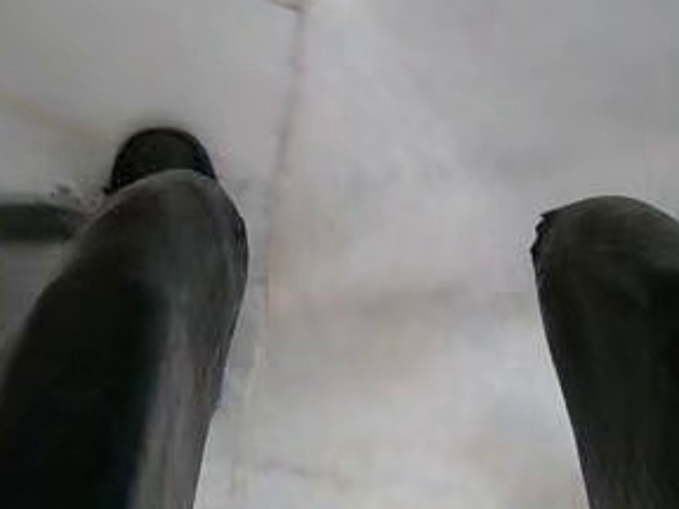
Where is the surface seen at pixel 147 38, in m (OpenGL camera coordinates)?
(-0.127, 0.142, -0.617)

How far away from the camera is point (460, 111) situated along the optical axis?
25.28 inches

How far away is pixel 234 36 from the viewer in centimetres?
62.1

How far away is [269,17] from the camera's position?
0.620m

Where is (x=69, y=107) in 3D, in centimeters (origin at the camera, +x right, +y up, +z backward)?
(-17.8, 9.7, -62.1)

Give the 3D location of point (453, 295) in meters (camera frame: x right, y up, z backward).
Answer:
(0.078, -0.027, -0.664)

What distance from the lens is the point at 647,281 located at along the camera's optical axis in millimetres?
76

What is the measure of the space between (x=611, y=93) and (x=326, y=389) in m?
0.283

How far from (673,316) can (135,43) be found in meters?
0.587

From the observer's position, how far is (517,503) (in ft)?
2.281

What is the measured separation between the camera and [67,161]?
62.8 cm

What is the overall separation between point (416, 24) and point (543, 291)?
1.807 ft

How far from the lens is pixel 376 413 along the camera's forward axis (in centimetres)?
67.6

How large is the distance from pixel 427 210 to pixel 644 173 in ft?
0.508

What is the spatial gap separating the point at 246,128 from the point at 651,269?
0.569 m

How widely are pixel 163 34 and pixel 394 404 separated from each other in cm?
29.7

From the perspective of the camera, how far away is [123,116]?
0.625m

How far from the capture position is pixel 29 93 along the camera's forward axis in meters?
0.617
